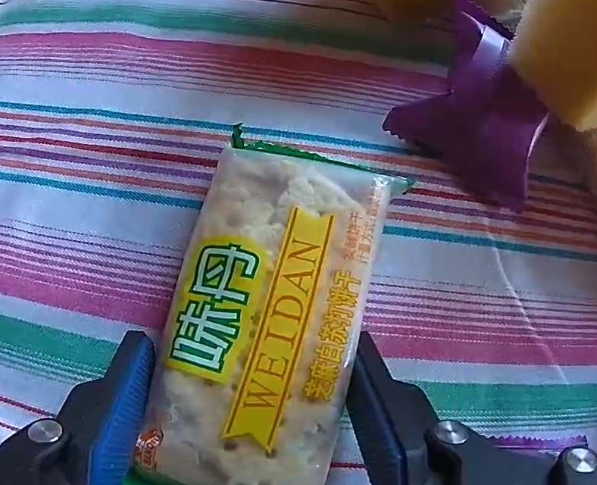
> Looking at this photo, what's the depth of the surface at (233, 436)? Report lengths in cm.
about 10.0 centimeters
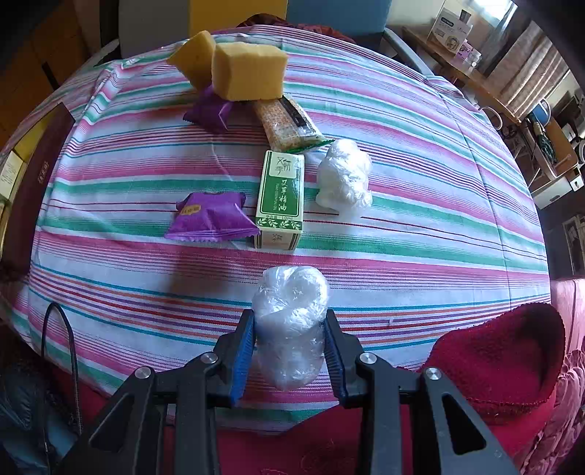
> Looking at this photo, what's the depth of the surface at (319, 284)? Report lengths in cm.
about 11.0 centimeters
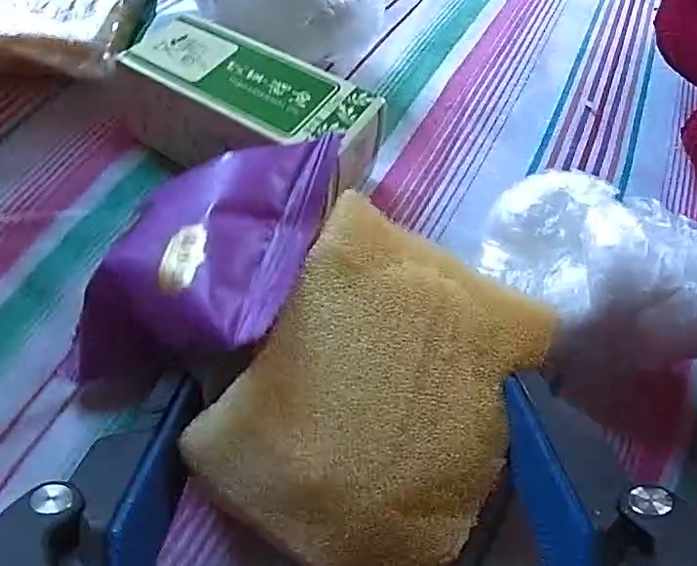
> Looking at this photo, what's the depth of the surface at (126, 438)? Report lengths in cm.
about 9.4 centimeters
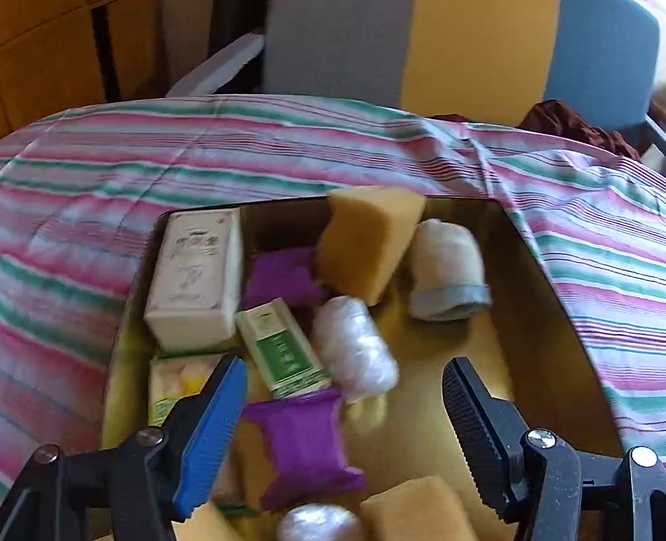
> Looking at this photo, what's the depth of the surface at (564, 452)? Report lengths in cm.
about 6.6 centimeters
